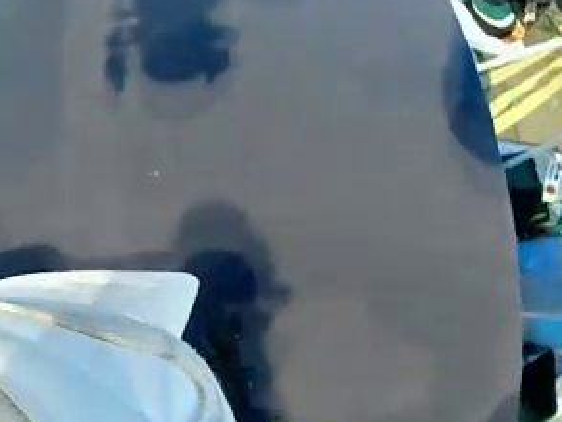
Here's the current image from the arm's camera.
Which has the larger distance to the camera, the spot at pixel <382, 284> or the spot at pixel <47, 293>?
The spot at pixel <382, 284>.
Let me know the depth of the spot at pixel <310, 239>. [inches] No need to be exact.
Approx. 15 inches.
Who's closer to the camera, the spot at pixel <89, 180> or the spot at pixel <333, 58>?
The spot at pixel <89, 180>.
So how far away from us is the spot at pixel <347, 105> in this picture? [inches] No need to be exact.
Approx. 17 inches.
